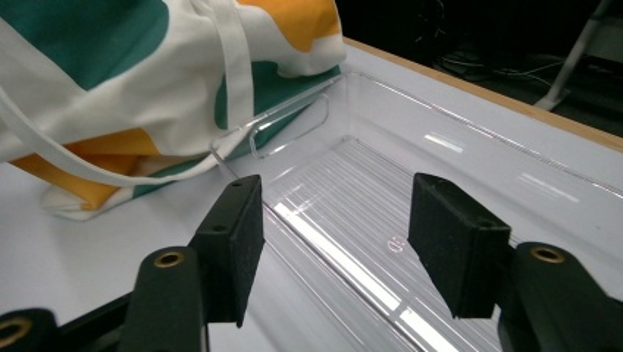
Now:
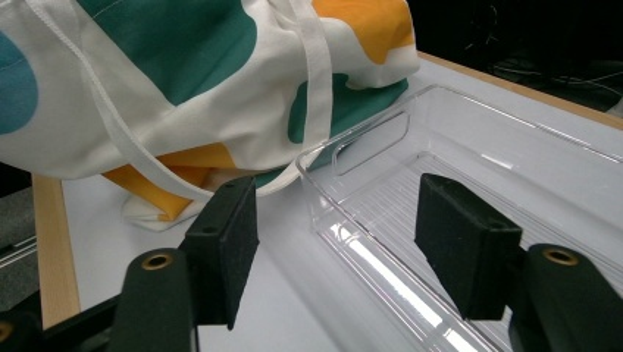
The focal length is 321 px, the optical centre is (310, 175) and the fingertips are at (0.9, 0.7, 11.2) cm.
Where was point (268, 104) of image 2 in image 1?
[188, 90]
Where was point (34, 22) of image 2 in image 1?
out of view
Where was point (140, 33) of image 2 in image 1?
[39, 14]
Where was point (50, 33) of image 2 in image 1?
out of view
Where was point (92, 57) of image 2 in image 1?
out of view
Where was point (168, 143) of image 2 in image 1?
[79, 128]
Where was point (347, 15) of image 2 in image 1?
[267, 3]
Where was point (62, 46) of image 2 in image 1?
out of view
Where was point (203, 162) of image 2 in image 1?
[125, 149]
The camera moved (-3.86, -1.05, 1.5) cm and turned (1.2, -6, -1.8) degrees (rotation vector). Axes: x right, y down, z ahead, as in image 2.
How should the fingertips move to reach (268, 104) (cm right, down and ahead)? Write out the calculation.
Match in image 1: (188, 90)
Lens distortion: small
Corrected for the turn = (188, 90) rotated by (-1.2, 6, 1.8) degrees = (228, 97)
Parallax in x = 228 - 268 = -40 px
Pixels from centre = 228 - 310 = -82 px
Depth = (focal length × move right - pixels from centre × move ahead) / parallax = (321 × (-3.86) - (-82) × 1.5) / (-40) = (-1239.06 - (-123)) / (-40) = -1116.06 / (-40) = 27.9 cm
Right of the camera = (x - centre x) × depth / focal length = (268 - 310) × 27.9 / 321 = -3.7 cm
Down from the camera = (y - centre y) × depth / focal length = (104 - 175) × 27.9 / 321 = -6.2 cm
From the fingertips = (right, down, depth) - fingertips = (-3.7, -6.2, 27.9) - (0.9, 0.7, 11.2) = (-4.6, -6.9, 16.7) cm
Would the fingertips close on that exact spot? no
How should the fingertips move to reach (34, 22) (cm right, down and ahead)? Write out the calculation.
Match in image 1: out of view, so can't triangulate
Estimated depth ≈ 17.4 cm
Right of the camera ≈ -15.1 cm
Down from the camera ≈ -8.4 cm
From the fingertips = (right, down, depth) - fingertips = (-15.1, -8.4, 17.4) - (0.9, 0.7, 11.2) = (-16.0, -9.1, 6.2) cm
Would the fingertips close on that exact spot? no
